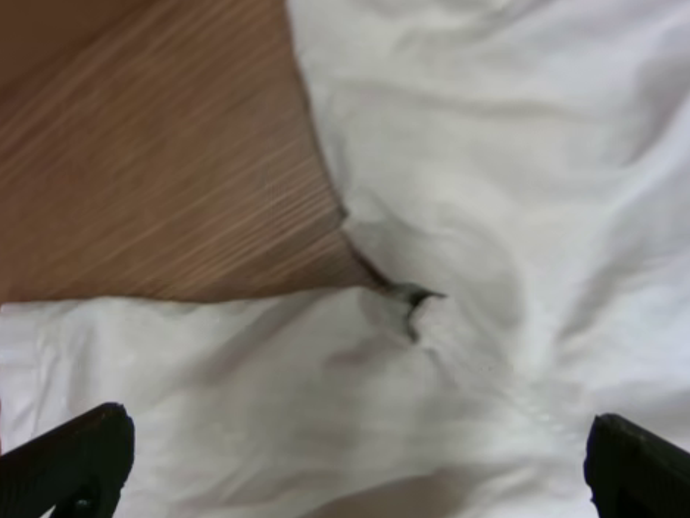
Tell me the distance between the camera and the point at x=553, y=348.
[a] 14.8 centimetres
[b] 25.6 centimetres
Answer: [b] 25.6 centimetres
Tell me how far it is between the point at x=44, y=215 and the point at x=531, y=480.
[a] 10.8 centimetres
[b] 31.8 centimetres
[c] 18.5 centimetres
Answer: [b] 31.8 centimetres
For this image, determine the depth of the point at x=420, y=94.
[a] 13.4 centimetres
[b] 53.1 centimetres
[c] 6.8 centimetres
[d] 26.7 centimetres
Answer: [d] 26.7 centimetres
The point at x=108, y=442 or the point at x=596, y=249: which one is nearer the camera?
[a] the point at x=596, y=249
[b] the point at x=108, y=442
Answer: [b] the point at x=108, y=442
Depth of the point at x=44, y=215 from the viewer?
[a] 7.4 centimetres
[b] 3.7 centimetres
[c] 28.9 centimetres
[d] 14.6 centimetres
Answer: [c] 28.9 centimetres
